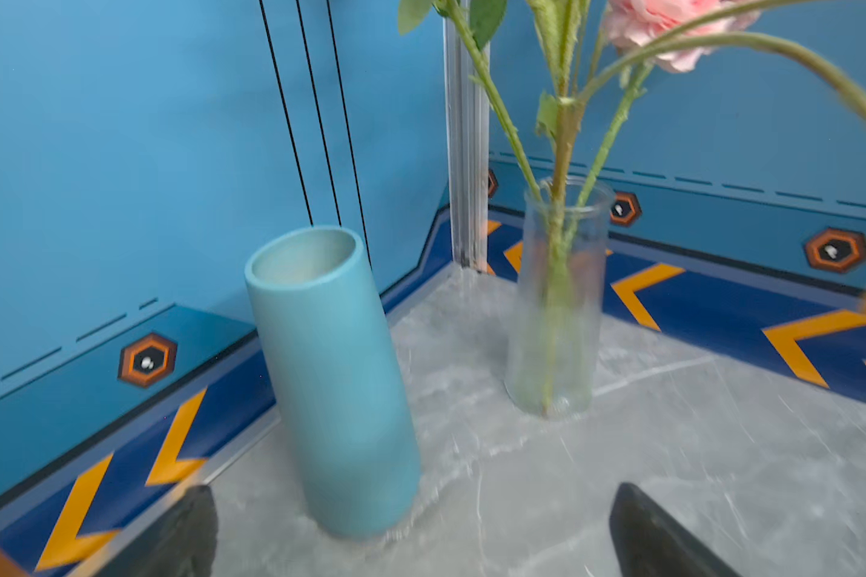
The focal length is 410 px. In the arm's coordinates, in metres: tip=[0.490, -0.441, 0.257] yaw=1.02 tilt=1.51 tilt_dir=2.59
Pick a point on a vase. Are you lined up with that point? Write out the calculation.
Vase: at (334, 372)
Going straight down, the gripper lands: below the image
Offset right in the image ~ -0.051 m
Offset up in the image ~ 0.128 m
Image right, in the arm's axes = (cos(yaw), sin(yaw)) = (cos(1.02), sin(1.02)) = (0.523, 0.852)
Image up, in the arm's axes = (-sin(yaw), cos(yaw)) = (-0.852, 0.523)
Move = offset right * image right + offset up * image up = -0.051 * (0.523, 0.852) + 0.128 * (-0.852, 0.523) = (-0.136, 0.023) m
Goal = tip + move = (0.490, -0.441) + (-0.136, 0.023) = (0.354, -0.418) m
Distance to move = sqrt((-0.136)**2 + 0.023**2) = 0.138 m
Lined up (within 0.02 m)? 0.138 >= 0.02, so no
